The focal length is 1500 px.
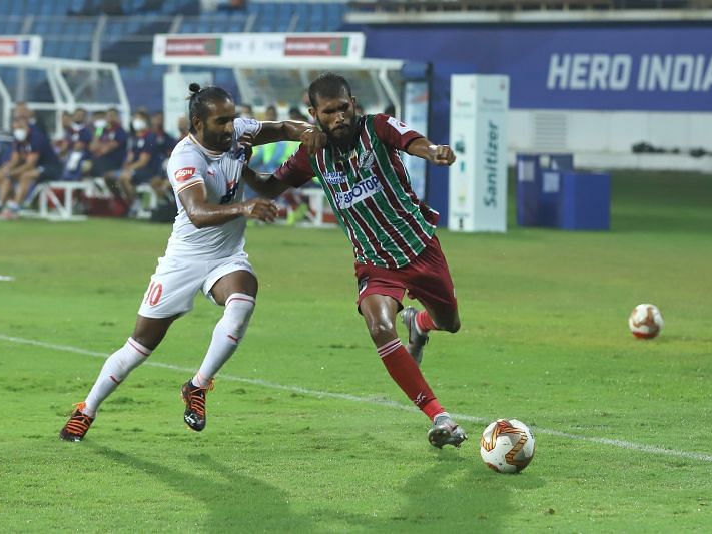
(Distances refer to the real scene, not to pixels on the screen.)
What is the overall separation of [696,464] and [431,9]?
35.2 metres

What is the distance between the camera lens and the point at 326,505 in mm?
6171

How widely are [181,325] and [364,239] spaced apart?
17.4ft

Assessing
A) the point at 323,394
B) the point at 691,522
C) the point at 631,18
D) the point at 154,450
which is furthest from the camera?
the point at 631,18

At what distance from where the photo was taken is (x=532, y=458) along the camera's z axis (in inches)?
272

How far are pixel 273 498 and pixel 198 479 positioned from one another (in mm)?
537

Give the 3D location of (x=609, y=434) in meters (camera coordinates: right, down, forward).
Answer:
(1.32, 0.87, 7.82)

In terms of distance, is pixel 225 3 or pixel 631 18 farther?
pixel 225 3

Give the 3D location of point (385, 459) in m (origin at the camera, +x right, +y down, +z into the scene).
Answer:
(0.14, 0.92, 7.15)

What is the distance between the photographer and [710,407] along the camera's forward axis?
8735mm

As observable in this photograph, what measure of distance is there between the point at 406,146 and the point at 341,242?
46.7 feet

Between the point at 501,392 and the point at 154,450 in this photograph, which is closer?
the point at 154,450

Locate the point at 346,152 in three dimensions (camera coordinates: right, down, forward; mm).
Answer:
(-44, -562, 7379)

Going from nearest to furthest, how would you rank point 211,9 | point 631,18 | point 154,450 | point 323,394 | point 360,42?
1. point 154,450
2. point 323,394
3. point 360,42
4. point 631,18
5. point 211,9

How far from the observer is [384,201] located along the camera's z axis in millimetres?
7525

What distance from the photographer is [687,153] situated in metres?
37.7

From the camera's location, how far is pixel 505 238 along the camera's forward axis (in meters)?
22.2

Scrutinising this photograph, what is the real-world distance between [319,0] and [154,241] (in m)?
23.4

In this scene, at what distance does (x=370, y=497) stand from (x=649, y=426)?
91.1 inches

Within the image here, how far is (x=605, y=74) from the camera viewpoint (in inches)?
1467

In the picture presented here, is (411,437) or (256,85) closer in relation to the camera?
(411,437)

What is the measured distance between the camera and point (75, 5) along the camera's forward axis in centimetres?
4693

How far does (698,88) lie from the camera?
35.9 metres
